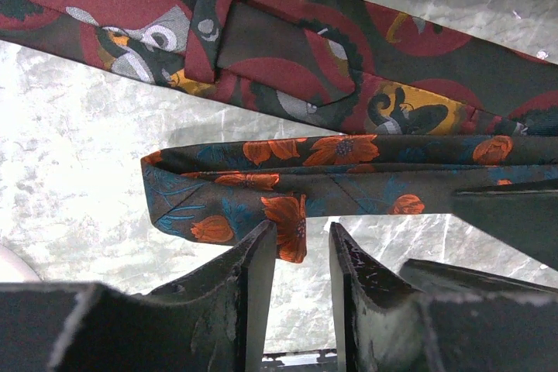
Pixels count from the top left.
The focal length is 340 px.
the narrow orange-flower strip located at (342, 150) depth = 19.3 cm
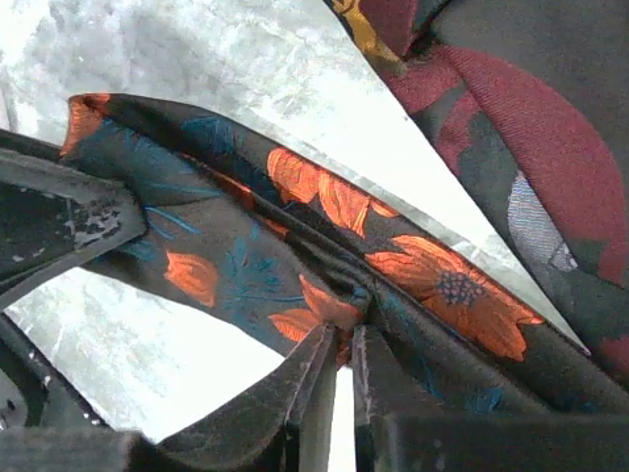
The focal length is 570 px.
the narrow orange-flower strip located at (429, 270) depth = 13.6 cm
